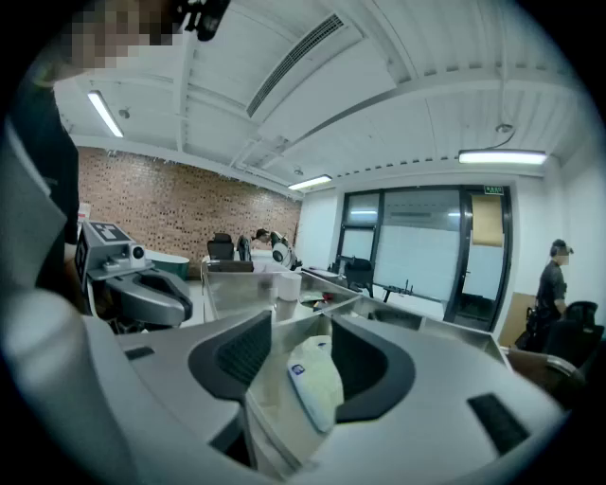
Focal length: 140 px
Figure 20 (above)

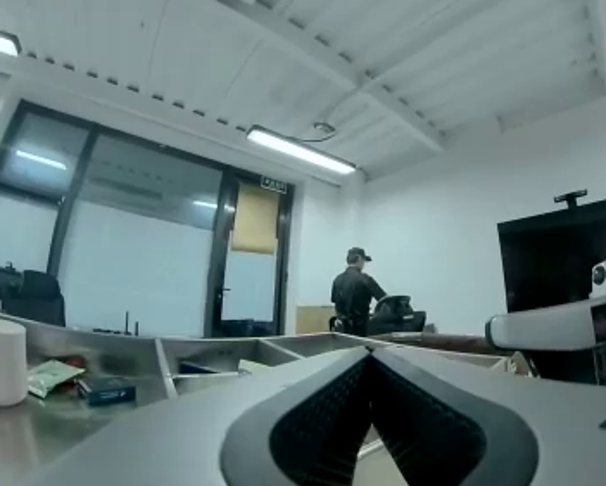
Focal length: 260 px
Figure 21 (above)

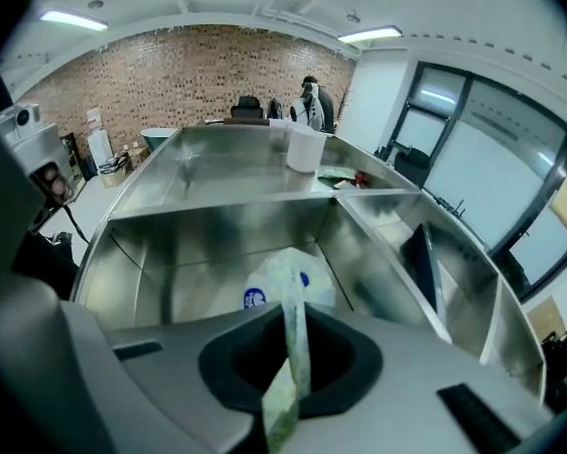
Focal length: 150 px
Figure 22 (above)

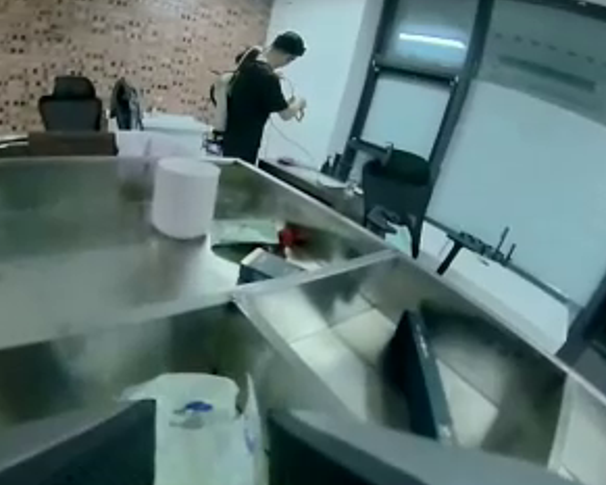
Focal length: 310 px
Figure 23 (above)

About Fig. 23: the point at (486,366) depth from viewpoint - 0.3 metres.
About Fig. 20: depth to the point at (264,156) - 2.8 metres.
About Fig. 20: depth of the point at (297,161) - 2.9 metres.
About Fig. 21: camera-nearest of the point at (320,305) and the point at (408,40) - The point at (408,40).
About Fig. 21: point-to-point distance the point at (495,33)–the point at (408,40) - 0.7 metres.
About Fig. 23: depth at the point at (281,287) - 0.2 metres.
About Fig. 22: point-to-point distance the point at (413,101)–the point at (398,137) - 0.8 metres.
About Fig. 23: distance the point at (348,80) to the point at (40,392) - 3.4 metres.
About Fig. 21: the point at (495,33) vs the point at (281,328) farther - The point at (281,328).
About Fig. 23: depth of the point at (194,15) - 2.9 metres.
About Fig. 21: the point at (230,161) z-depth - 3.3 metres.
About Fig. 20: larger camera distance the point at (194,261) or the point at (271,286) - The point at (194,261).
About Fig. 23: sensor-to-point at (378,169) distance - 2.0 metres.
